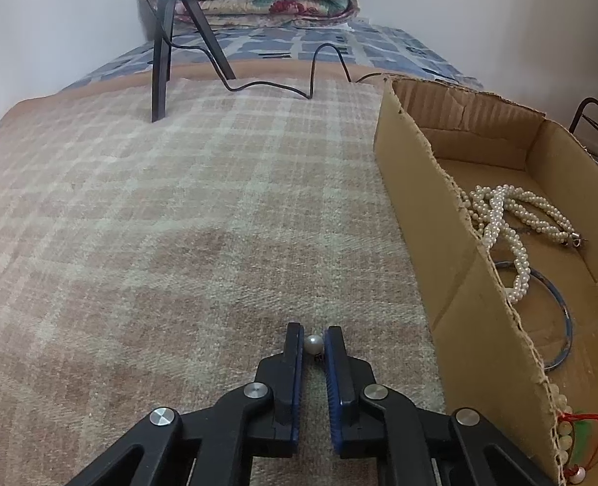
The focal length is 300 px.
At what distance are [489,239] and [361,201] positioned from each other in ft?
0.267

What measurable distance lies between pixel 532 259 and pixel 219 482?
0.199m

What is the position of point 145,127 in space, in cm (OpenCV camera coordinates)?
(-15.5, -11.7, 26.1)

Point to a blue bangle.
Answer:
(563,330)

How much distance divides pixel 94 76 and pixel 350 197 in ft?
2.523

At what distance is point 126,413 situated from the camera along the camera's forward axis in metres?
0.096

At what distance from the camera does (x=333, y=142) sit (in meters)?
0.238

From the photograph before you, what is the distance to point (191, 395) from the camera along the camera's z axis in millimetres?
105

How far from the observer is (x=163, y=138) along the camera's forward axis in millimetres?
243

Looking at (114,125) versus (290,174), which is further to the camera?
(114,125)

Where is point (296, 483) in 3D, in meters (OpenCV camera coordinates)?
(-0.002, 0.087, 0.084)

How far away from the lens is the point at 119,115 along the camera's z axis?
292 mm

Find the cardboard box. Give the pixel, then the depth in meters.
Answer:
[409, 188], 0.141 meters

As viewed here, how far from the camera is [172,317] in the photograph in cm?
12.8

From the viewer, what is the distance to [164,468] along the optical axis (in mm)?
49

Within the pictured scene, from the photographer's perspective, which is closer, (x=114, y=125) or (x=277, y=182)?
(x=277, y=182)

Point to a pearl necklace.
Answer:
(496, 216)

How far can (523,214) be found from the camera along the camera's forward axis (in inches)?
6.49

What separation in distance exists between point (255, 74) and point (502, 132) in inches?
12.47

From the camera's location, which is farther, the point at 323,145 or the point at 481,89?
the point at 481,89

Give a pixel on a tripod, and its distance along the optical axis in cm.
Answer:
(170, 41), 25.9 cm
